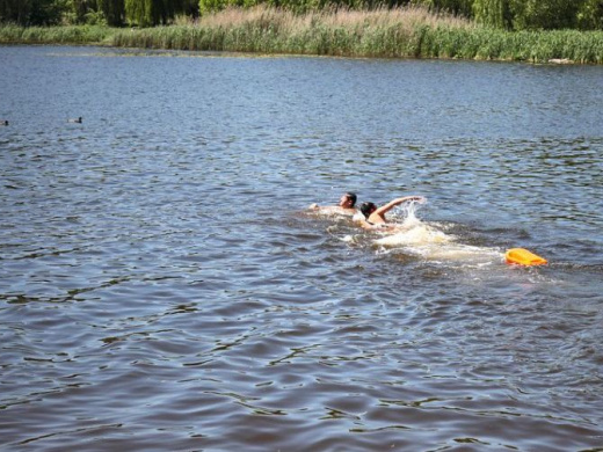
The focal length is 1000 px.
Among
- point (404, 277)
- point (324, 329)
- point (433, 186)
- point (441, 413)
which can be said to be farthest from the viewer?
point (433, 186)

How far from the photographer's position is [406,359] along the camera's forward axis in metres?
9.67

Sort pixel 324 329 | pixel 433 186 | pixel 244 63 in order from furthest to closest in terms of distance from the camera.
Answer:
pixel 244 63, pixel 433 186, pixel 324 329

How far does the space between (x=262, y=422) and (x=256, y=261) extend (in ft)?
19.3

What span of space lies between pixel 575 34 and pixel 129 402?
51.6 meters

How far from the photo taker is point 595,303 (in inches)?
454

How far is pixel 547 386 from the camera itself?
29.2 feet

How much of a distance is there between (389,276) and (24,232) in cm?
587

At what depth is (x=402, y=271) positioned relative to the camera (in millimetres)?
13271

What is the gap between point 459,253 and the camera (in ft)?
45.6

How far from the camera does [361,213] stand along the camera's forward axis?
631 inches

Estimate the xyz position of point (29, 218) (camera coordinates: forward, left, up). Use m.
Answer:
(16.48, 4.43, 0.12)

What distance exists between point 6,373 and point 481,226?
9.15 m

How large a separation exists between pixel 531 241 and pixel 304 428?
8033 mm

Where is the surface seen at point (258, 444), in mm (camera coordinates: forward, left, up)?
(7712, 335, -1687)

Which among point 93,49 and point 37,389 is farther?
point 93,49

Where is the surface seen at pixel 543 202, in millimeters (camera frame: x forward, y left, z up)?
(18570, -4550, 448)

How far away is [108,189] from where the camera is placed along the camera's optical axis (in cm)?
1945

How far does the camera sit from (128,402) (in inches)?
337

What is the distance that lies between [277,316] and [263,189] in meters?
8.94

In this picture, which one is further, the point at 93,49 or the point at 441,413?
the point at 93,49

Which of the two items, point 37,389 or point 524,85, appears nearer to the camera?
point 37,389

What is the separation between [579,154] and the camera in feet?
80.9
